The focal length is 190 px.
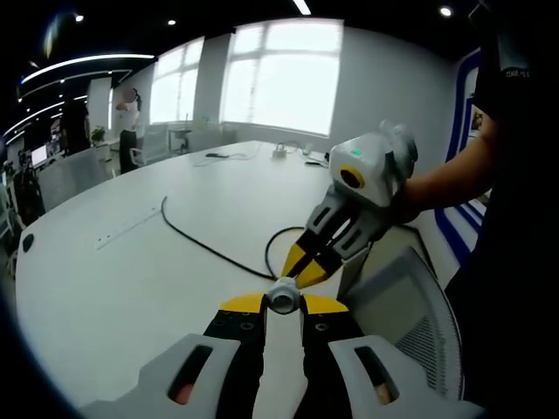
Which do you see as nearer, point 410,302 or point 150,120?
point 410,302

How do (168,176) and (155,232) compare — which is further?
(168,176)

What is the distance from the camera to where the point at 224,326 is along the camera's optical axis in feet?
0.22

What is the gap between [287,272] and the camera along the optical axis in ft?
0.67

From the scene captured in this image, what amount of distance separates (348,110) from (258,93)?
1301 mm

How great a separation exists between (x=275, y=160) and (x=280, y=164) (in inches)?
4.68

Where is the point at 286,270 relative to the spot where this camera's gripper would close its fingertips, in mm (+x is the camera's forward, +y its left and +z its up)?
(90, 0, -8)

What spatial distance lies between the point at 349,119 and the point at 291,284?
2261 mm

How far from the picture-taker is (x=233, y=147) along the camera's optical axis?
1.62m

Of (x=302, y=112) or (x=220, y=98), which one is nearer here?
(x=302, y=112)

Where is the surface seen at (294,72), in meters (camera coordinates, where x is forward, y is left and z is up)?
(1.924, -0.156, 1.830)

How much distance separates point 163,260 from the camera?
0.35 m

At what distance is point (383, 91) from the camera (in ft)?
5.14

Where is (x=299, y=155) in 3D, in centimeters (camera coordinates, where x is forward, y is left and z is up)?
(160.0, -14.5, 50.4)

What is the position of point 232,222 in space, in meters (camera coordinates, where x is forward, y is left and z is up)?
(0.535, 0.149, -0.030)

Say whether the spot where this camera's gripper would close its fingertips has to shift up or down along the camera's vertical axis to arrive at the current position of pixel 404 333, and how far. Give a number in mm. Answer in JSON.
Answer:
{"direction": "down", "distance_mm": 115}

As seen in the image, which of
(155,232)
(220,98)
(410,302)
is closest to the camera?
(410,302)

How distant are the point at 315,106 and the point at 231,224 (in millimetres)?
2119

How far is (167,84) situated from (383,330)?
4811 mm

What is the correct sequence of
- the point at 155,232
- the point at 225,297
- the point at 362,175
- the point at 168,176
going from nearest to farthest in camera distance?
the point at 362,175, the point at 225,297, the point at 155,232, the point at 168,176

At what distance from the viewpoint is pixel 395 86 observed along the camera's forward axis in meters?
1.48

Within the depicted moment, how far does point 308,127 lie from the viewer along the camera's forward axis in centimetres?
219.4

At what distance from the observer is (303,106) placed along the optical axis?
209.5 centimetres

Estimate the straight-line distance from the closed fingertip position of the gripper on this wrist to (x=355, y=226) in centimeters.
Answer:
11.3

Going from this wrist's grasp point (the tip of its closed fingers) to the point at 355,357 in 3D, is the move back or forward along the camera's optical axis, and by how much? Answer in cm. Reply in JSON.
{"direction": "back", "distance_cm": 7.0}

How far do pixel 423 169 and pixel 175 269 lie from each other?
246.6 centimetres

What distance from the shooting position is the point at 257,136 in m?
2.49
